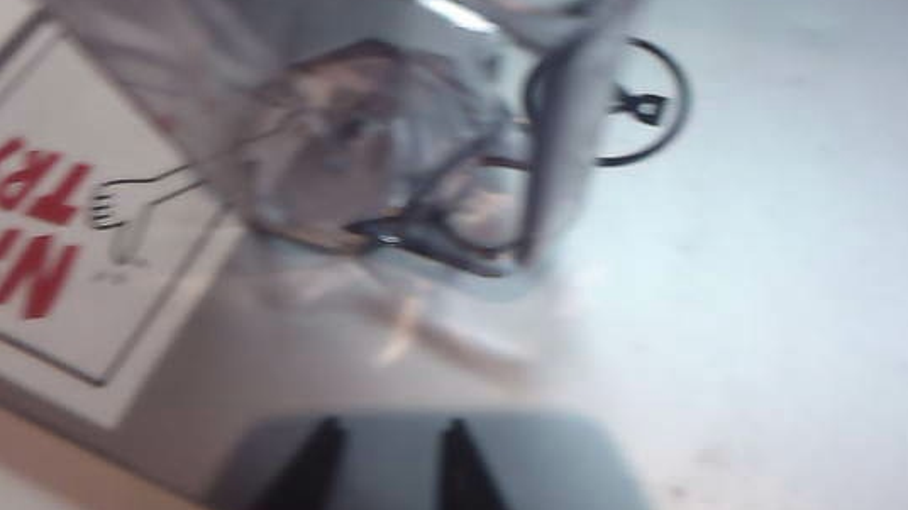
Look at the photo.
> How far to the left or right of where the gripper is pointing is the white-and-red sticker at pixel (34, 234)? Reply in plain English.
9.3 cm to the left, roughly.
